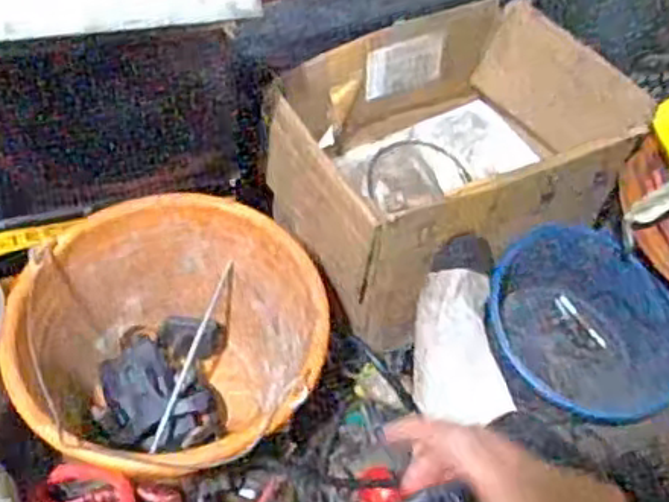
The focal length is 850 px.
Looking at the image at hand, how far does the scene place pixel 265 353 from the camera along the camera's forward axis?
2.617 feet

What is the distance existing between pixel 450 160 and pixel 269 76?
0.788ft

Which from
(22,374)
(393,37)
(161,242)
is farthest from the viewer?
(393,37)

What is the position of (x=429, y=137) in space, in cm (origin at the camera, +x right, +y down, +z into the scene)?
(10.2, -12.2, 92.7)

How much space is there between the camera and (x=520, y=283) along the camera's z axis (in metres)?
0.911

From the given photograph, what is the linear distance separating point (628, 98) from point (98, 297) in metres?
0.502

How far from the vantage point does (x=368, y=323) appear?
0.780 meters

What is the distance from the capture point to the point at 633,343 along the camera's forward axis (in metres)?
0.850

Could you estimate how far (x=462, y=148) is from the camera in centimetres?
93.7

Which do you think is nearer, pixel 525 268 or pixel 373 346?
pixel 373 346

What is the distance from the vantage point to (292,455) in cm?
75.5

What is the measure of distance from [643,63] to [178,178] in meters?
0.498

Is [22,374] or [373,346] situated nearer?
[22,374]

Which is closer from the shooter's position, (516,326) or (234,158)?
(234,158)

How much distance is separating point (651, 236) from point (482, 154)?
0.223m

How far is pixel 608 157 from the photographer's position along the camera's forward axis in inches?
31.78

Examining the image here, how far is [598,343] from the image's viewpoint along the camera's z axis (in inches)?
34.35

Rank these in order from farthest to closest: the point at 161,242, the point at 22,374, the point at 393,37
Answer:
the point at 393,37
the point at 161,242
the point at 22,374

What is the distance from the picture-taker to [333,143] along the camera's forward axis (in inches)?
34.09

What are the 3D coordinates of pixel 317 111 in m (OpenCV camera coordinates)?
(-0.017, -0.132, 0.814)

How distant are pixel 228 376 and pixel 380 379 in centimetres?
15.0

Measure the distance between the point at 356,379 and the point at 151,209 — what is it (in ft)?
0.802

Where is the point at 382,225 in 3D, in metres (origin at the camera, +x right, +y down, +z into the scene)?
(0.038, -0.020, 0.692)
